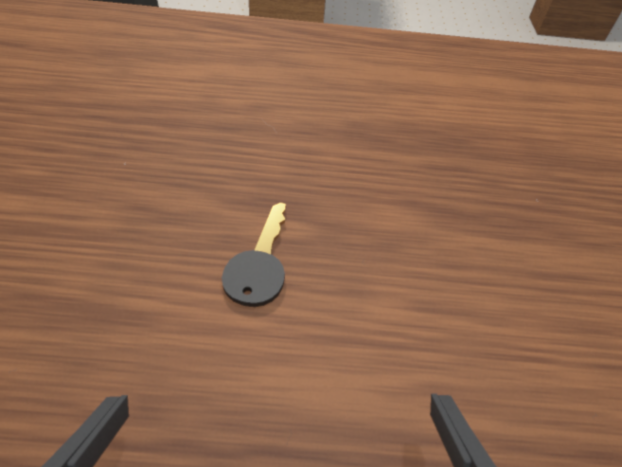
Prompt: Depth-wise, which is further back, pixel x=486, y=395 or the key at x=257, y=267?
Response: The key at x=257, y=267.

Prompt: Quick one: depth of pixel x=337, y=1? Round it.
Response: Estimated at 84 inches.

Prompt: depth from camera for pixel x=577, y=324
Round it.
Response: 8 inches from the camera.

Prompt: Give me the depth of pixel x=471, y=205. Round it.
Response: Looks like 9 inches.

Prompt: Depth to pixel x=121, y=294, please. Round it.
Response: Its depth is about 7 inches.

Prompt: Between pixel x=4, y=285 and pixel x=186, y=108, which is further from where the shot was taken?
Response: Pixel x=186, y=108 is deeper.

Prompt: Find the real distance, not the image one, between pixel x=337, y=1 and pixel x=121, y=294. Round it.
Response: I'd say 88 inches.

